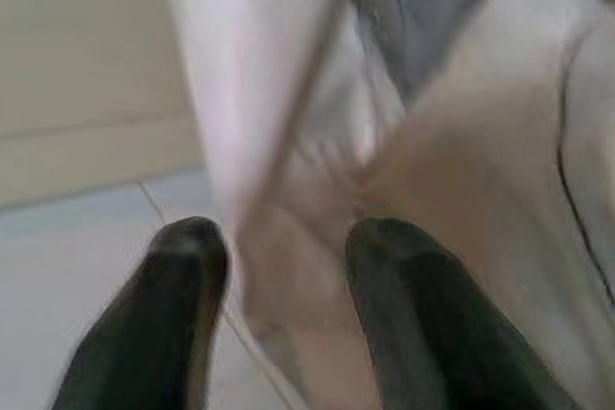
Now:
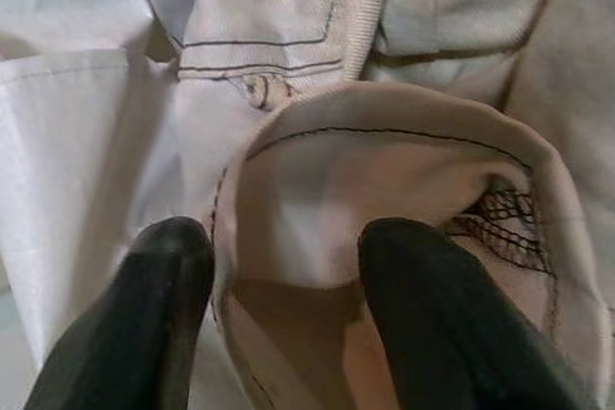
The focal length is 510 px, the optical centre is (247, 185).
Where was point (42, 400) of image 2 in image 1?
on the gripper
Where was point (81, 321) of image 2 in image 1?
on the gripper
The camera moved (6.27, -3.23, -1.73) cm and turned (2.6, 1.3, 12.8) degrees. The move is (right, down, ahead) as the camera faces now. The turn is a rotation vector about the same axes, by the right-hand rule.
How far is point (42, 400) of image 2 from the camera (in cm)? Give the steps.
In image 1: it moves with the camera, so can't triangulate
Estimated depth ≈ 6.2 cm
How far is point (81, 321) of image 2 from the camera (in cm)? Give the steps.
In image 1: it moves with the camera, so can't triangulate
Estimated depth ≈ 6.9 cm
